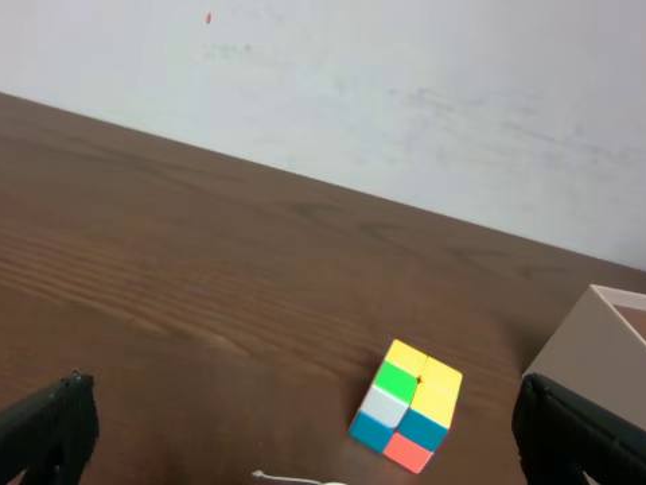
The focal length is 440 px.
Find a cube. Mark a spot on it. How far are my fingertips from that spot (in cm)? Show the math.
Where the fingertips would meet: at (294, 398), depth ≈ 9.5 cm
Cube: at (401, 422), depth ≈ 26.0 cm
Forward = object depth − fingertip depth = 26.0 − 9.5 = 16.5 cm
Right of the fingertips ≈ 6.2 cm
Down from the fingertips ≈ 7.3 cm
Distance = √(forward² + right² + down²) = √(16.5² + 6.2² + 7.3²) = 19.1 cm
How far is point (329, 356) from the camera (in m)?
0.341
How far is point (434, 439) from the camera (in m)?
0.256
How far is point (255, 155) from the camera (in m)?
0.621
